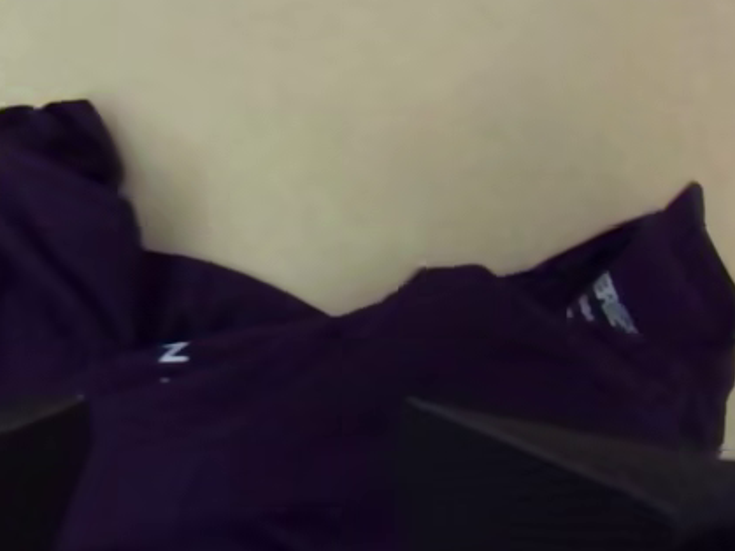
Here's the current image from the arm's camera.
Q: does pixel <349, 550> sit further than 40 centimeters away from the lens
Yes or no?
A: No.
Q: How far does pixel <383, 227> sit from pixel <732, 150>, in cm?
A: 20.5 centimeters.
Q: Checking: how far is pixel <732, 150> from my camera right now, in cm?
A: 29.0 centimeters.
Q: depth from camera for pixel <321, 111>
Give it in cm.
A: 30.3 centimeters.
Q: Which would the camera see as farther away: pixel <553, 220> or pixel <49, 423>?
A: Pixel <553, 220>.
